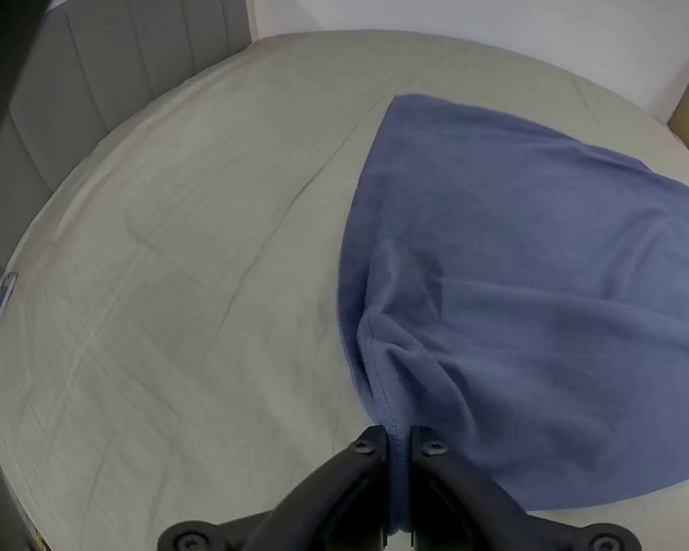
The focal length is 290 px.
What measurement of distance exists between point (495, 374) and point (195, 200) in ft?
0.83

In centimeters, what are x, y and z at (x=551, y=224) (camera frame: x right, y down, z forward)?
(15.1, -4.2, 17.3)

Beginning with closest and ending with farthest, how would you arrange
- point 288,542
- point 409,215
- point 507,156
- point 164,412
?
point 288,542 < point 164,412 < point 409,215 < point 507,156

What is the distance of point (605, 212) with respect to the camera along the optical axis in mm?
176

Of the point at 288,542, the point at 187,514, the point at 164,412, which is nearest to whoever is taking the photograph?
the point at 288,542

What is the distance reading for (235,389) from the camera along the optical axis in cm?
13.4

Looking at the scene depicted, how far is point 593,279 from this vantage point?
0.478 feet

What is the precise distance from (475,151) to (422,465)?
0.25 m

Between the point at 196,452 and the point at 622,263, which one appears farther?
the point at 622,263

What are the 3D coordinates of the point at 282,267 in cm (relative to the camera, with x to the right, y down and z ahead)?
(-3.8, -0.5, 17.3)

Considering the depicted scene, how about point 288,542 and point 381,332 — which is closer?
point 288,542

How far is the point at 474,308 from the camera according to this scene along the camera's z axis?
14.6cm

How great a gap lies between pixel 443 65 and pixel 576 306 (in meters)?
0.48

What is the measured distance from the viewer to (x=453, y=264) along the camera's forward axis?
16.3 centimetres

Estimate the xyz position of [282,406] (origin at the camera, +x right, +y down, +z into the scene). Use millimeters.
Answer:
(-32, 61, 127)

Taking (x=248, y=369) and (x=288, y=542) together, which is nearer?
(x=288, y=542)

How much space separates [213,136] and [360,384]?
12.23 inches

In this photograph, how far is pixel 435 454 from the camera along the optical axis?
0.07 m

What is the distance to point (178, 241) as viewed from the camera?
19.8 centimetres

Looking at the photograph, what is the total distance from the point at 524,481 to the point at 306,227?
19.9 centimetres

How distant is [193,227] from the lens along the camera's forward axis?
0.671 feet

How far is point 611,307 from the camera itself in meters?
0.12

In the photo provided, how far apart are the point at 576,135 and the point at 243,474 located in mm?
484
